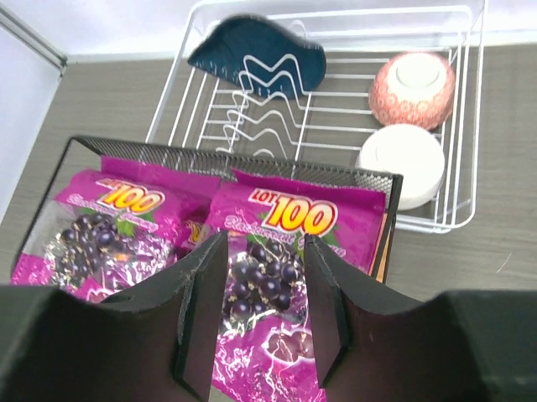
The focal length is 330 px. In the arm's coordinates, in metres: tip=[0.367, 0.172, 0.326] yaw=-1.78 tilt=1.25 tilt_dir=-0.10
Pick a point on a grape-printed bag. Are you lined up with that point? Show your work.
Grape-printed bag: pixel (263, 360)
Where the gripper would land, going straight down: (339, 294)
Error right in the image ≈ -0.030 m
Error up in the image ≈ -0.060 m
Image right, in the arm's axes = (cos(yaw), sin(yaw)) = (cos(-1.78), sin(-1.78)) = (-0.208, -0.978)
Image up, in the arm's axes = (-sin(yaw), cos(yaw)) = (0.978, -0.208)
Move = error right · image right + error up · image up = -0.030 · (-0.208, -0.978) + (-0.060) · (0.978, -0.208) = (-0.052, 0.042) m
Goal = tip + move = (0.367, 0.172) + (-0.052, 0.042) = (0.315, 0.214) m
Length of the move = √((-0.052)² + 0.042²) = 0.067 m
Lined up (within 0.02 m)? 0.067 ≥ 0.02, so no
